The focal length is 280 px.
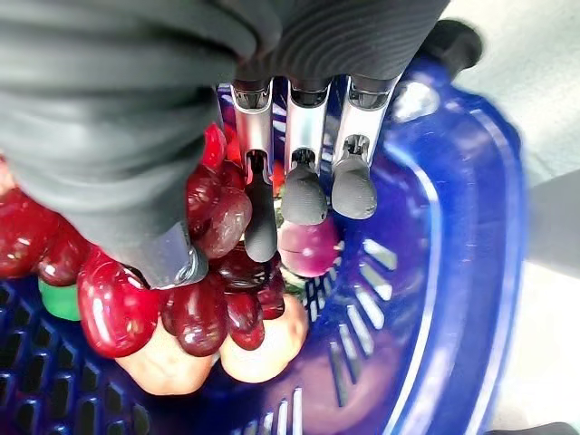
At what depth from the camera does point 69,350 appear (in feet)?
0.798

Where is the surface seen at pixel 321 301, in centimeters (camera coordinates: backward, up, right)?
(-26.2, -6.1, 4.2)

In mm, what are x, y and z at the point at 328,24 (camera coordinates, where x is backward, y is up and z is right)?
(-64, 46, 12)

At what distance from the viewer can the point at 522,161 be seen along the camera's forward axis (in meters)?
0.105

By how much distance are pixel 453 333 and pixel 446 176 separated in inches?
2.57

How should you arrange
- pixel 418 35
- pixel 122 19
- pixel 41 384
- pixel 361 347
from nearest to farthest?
pixel 122 19 < pixel 418 35 < pixel 361 347 < pixel 41 384

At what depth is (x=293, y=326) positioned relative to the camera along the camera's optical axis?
0.806 feet

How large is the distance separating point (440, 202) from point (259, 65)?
0.326 ft

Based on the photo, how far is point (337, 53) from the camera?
2.89 inches

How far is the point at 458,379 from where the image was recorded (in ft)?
0.360

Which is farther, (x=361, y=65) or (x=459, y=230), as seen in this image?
(x=459, y=230)

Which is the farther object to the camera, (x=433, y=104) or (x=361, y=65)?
(x=433, y=104)

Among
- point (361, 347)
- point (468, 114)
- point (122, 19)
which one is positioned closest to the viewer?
point (122, 19)

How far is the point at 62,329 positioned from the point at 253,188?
245 millimetres

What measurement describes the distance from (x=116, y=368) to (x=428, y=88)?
296 mm

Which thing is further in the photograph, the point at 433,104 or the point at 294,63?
the point at 433,104

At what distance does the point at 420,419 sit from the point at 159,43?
0.148m

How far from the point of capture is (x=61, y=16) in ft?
0.109

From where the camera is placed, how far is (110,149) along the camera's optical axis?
4.5 cm

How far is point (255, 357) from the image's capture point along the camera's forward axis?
24.1cm

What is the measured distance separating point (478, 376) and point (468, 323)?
0.060ft

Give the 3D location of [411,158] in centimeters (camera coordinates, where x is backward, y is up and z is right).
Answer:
(-13.6, 3.6, 6.4)

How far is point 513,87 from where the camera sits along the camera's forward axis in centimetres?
45.8
